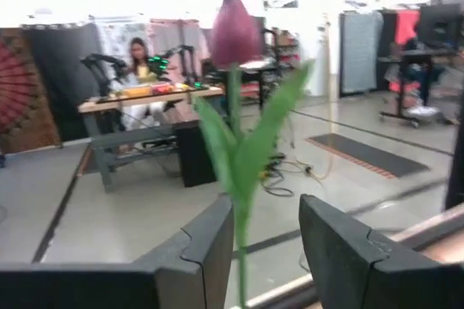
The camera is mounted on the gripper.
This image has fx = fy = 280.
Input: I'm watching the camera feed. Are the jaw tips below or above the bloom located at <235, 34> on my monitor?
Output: below
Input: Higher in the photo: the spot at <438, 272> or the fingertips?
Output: the fingertips
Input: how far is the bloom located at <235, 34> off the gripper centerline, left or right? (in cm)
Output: 1.4cm left
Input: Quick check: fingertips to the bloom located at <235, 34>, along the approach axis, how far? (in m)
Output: 0.081m
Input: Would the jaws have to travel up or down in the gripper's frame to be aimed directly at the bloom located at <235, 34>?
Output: up
